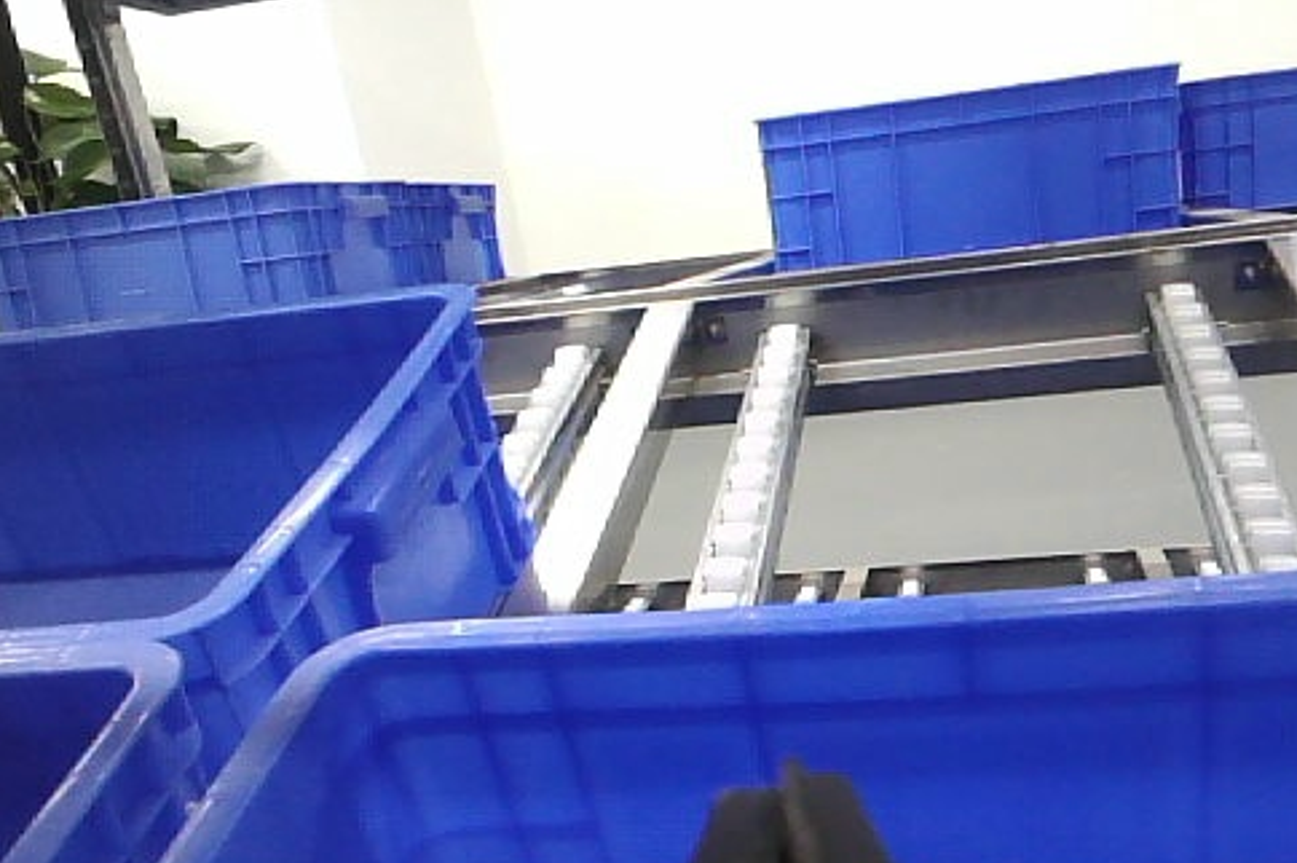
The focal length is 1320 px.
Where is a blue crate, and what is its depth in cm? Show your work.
Pixel: (1073, 156)
Opposite edges: (770, 198), (1174, 145)
Size in the image = √((1174 - 770)² + (198 - 145)²) = 407 px
True size ≈ 42.2 cm
Distance = focal length × true size / size in the image = 1320 × 42.2 / 407 = 136.9 cm
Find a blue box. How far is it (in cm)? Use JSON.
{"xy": [108, 781], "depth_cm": 39.9}
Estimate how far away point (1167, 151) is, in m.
1.365
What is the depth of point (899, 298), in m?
1.063
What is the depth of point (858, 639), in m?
0.405
